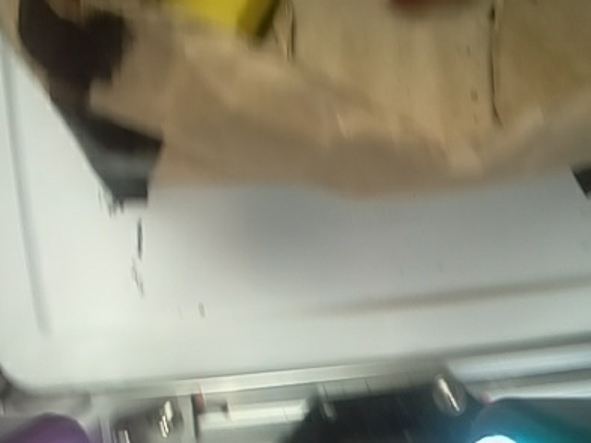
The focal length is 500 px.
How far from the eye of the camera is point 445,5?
282mm

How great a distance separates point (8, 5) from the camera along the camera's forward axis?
0.447 ft

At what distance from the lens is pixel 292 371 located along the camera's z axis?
0.266 m

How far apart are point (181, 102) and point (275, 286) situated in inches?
5.83

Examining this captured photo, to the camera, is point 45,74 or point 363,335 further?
point 363,335

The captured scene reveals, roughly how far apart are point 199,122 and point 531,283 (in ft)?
0.685

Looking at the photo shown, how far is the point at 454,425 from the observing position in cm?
24.9

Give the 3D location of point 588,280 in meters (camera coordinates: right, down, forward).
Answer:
(0.159, 0.031, 0.269)

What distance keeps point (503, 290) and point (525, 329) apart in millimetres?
25

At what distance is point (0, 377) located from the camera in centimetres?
27.3

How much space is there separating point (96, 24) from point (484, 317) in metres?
0.232

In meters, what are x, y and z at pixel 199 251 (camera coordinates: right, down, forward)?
(-0.053, 0.016, 0.273)

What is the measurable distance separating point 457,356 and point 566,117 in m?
0.171

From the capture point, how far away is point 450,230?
0.274 metres

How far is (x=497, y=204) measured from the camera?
27.5 cm

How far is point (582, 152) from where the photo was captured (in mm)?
142

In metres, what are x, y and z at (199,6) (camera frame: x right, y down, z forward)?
(-0.045, -0.101, 0.237)

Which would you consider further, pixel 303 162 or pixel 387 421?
pixel 387 421

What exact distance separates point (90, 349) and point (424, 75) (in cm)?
24.0

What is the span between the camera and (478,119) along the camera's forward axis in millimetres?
280

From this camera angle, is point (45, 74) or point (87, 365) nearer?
point (45, 74)
